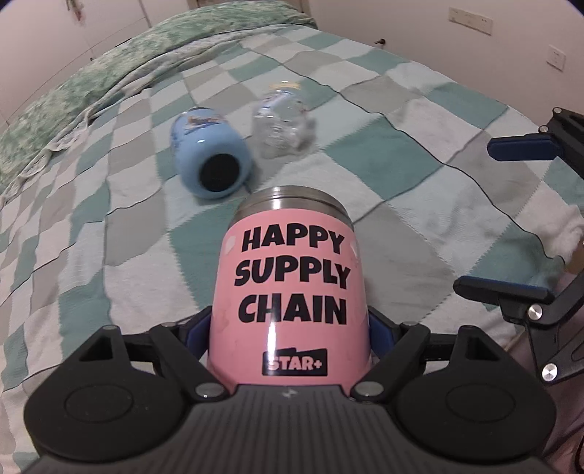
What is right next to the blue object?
A smaller greyish object is next to the blue one.
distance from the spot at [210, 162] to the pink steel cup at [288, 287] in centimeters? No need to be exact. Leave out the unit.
19
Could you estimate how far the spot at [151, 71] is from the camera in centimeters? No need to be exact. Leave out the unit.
61
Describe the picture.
A black gripper holds a pink container with black lettering above a checked, leaf-patterned cloth, with a blue object and a greyish one lying behind it.
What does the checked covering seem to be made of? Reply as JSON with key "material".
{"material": "fabric"}
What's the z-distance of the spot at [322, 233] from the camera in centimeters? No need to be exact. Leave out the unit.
12
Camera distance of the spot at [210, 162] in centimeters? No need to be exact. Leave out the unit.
25
